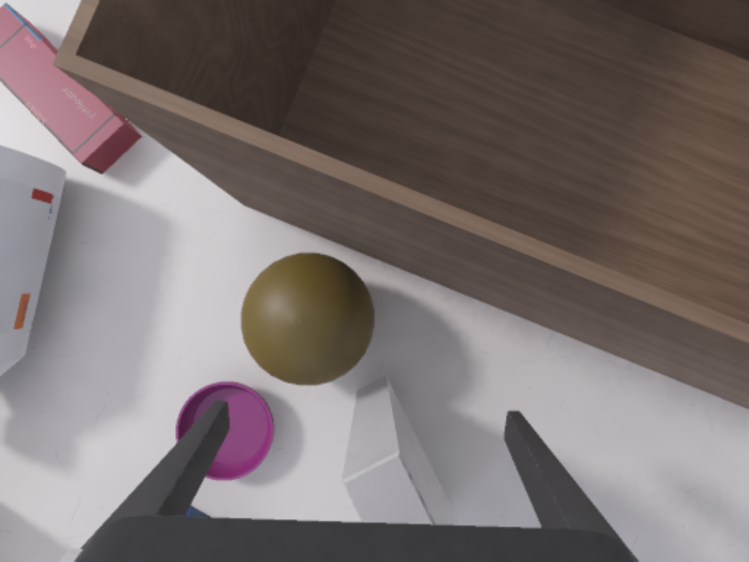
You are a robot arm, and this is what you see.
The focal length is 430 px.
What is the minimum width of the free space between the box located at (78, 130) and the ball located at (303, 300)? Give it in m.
0.12 m
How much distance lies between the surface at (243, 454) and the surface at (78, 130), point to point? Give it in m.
0.20 m
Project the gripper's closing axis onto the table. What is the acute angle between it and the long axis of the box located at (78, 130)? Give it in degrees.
43°
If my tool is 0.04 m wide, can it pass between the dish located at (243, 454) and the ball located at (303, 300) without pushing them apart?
Nope
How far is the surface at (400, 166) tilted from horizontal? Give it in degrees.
0°
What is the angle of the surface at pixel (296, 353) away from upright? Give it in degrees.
65°
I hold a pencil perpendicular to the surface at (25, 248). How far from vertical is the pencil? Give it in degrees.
84°
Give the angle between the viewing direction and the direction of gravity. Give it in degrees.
3°
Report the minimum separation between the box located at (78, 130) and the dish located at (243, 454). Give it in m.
0.14 m
